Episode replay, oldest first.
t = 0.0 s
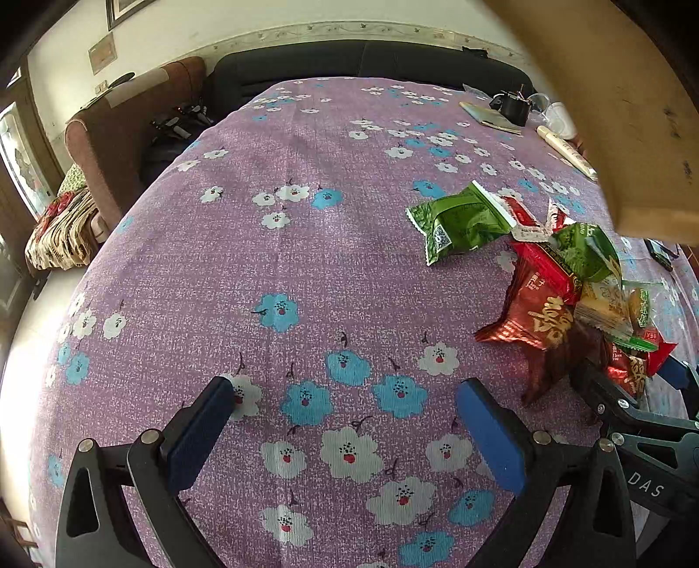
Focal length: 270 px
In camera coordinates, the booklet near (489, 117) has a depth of 331 mm.
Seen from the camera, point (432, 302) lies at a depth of 139 mm.
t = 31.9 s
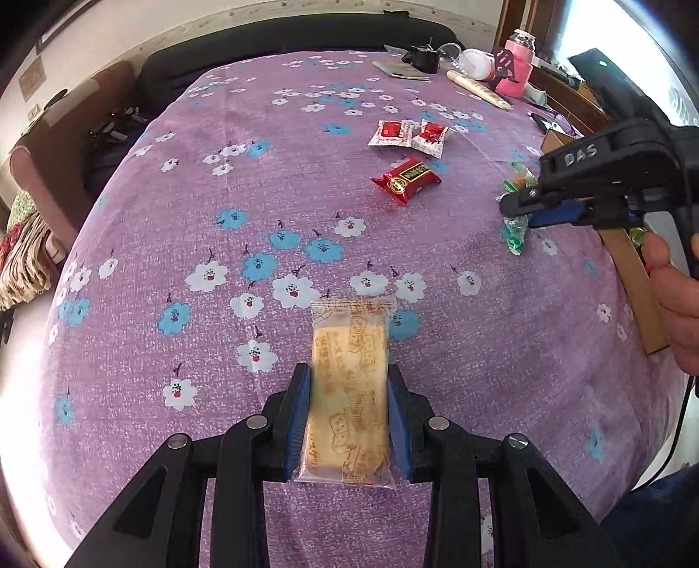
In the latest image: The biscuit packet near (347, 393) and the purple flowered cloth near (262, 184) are 169 mm apart.
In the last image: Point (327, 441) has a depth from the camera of 103 mm.
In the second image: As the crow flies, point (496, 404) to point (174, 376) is 175 mm.
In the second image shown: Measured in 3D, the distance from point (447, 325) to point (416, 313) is 19 mm.
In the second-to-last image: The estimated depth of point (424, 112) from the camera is 318 mm.
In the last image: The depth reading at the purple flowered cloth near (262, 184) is 192 mm.
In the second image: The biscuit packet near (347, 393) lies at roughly 111 mm from the camera.
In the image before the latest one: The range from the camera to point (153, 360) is 114 mm.
